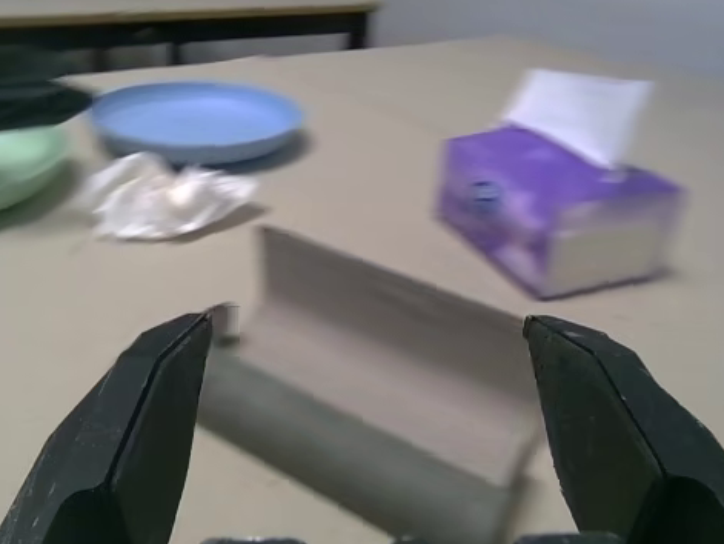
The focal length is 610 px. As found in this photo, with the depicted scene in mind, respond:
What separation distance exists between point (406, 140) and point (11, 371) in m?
0.43

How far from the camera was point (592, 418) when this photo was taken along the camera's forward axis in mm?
99

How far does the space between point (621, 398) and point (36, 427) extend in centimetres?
21.6

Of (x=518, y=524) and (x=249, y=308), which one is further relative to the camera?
(x=249, y=308)

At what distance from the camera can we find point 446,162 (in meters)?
0.42

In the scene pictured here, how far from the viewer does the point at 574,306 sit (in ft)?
1.19

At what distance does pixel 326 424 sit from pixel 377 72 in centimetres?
71.0

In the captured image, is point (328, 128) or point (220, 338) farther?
point (328, 128)

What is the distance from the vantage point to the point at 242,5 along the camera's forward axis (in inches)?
50.00

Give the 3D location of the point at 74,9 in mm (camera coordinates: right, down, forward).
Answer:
(-520, -476, 1051)

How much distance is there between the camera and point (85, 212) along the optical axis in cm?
38.4

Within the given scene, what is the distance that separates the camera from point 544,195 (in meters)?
0.36

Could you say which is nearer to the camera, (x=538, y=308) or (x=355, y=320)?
(x=355, y=320)

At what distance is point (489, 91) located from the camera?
2.674ft

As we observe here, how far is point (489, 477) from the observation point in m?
0.24

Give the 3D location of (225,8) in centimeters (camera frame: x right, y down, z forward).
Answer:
(-28.0, -54.2, 122.2)

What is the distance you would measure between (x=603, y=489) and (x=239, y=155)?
1.369ft

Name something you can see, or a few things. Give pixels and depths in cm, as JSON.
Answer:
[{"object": "purple cardboard tissue box", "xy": [558, 205], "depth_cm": 34.5}]
